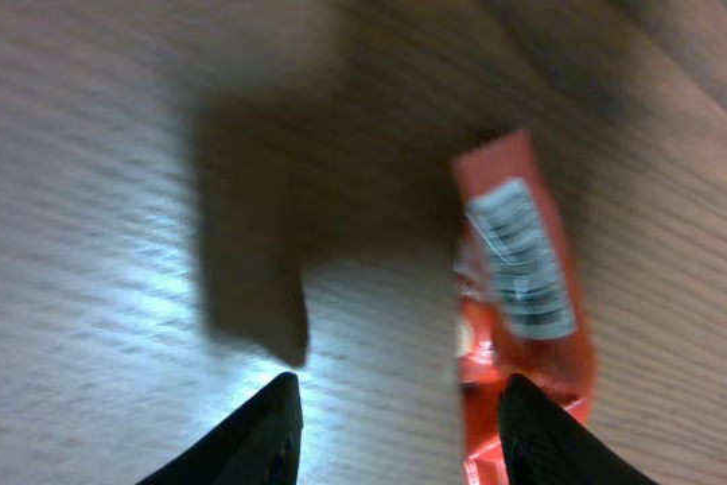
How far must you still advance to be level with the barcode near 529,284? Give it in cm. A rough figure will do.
~1 centimeter.
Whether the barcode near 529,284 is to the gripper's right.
Yes.
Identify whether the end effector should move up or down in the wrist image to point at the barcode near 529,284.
Up.
